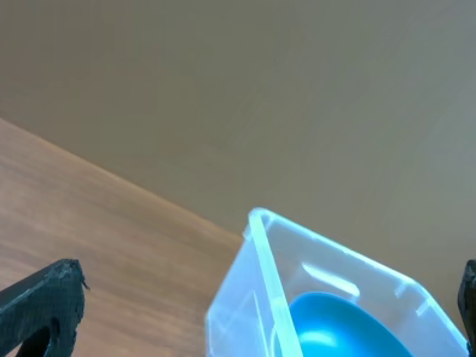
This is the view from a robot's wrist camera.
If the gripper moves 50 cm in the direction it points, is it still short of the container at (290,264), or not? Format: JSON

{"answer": false}

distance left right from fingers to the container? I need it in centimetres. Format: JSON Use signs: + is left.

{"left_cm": -2.0}

